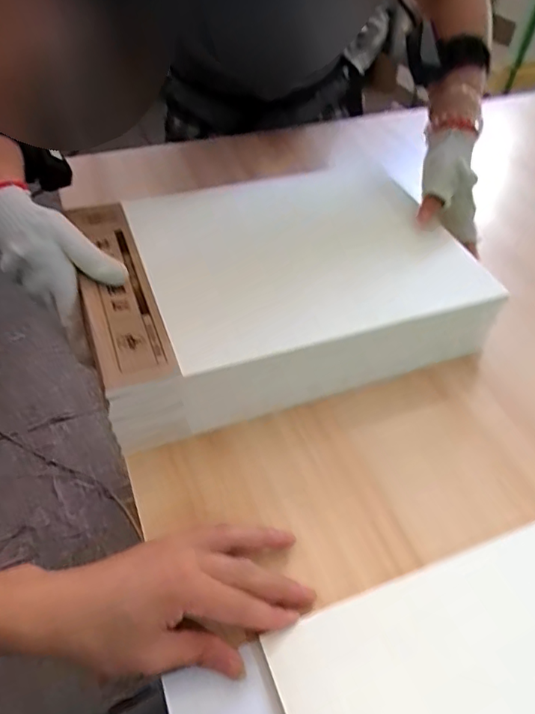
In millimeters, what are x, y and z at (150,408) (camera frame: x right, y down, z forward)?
(-93, 41, 432)

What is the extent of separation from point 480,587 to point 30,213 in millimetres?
488

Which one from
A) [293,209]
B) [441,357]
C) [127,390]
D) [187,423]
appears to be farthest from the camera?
[293,209]

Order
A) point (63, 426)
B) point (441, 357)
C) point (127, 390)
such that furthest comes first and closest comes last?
point (63, 426) > point (441, 357) > point (127, 390)

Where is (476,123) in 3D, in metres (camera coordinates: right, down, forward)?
(0.228, -0.255, 0.592)

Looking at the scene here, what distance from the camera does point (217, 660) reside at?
34.3 cm

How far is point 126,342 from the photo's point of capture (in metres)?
0.441

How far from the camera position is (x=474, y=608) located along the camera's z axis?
388 millimetres

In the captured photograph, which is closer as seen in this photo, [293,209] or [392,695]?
[392,695]

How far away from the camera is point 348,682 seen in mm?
361

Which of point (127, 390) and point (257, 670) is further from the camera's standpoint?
point (127, 390)

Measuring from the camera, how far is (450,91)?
60.4 cm

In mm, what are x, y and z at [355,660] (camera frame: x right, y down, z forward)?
(59, 205, 367)

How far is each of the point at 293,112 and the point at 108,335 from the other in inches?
25.32

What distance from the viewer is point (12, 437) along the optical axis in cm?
142.5

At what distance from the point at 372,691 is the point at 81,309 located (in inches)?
14.68

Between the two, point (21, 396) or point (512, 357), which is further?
point (21, 396)

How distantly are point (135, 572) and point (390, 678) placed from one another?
0.609ft

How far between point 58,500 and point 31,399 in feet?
1.093

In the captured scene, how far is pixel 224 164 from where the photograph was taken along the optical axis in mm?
902

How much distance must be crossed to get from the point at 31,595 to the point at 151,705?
27.8 cm

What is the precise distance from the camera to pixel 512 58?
1.731 m

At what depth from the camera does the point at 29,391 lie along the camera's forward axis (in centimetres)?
152.0
